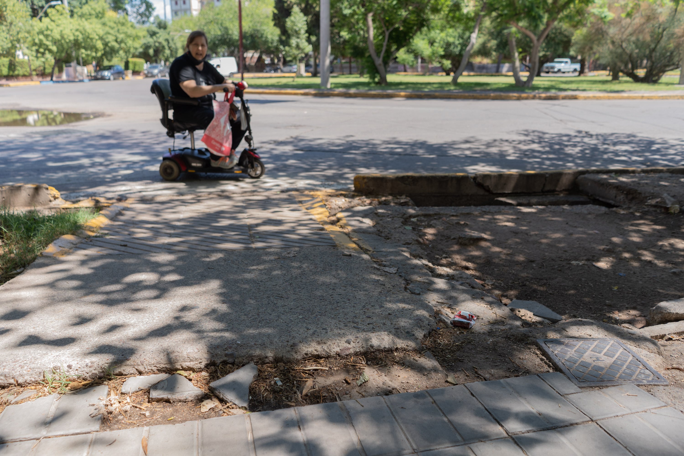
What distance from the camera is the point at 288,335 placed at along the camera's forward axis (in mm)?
2785

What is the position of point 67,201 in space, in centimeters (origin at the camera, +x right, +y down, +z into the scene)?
(-299, -28, 561)

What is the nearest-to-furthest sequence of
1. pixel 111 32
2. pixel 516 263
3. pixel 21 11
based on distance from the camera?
1. pixel 516 263
2. pixel 21 11
3. pixel 111 32

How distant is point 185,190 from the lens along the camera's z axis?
21.1 ft

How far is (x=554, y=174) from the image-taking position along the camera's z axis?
6473mm

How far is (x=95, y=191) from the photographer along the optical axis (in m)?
6.38

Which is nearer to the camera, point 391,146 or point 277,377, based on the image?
point 277,377

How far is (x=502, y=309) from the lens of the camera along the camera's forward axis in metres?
3.33

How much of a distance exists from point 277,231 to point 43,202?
8.65 ft

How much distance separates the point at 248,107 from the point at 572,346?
4726 mm

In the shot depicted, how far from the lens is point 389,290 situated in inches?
134

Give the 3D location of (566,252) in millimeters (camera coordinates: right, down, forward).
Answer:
(2015, 216, 4629)

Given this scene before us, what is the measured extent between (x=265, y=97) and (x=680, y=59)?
24509mm

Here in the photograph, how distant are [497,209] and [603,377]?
343 cm

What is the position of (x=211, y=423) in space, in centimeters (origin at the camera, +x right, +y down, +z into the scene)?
(-55, 82, 216)

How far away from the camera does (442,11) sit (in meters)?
25.3

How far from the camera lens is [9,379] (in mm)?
2412

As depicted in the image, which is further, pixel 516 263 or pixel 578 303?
pixel 516 263

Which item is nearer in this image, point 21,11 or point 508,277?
point 508,277

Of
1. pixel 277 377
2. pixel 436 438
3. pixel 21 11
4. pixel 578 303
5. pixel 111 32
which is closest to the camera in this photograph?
pixel 436 438

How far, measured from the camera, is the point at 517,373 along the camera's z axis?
2.57 meters

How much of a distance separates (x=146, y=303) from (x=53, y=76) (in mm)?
48601

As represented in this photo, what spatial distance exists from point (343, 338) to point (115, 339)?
1206 mm
